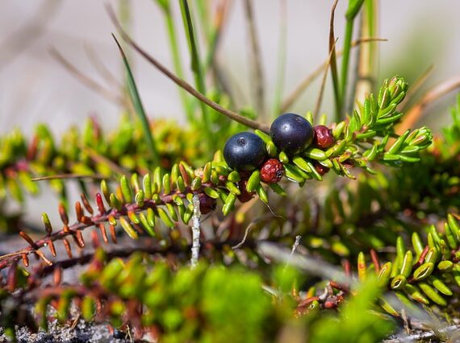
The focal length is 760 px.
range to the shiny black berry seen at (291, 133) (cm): 13
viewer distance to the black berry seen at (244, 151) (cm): 13
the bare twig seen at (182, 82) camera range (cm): 14
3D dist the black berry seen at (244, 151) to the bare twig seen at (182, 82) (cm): 2
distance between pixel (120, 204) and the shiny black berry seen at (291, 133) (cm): 3
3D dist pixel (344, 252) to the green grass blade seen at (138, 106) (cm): 5
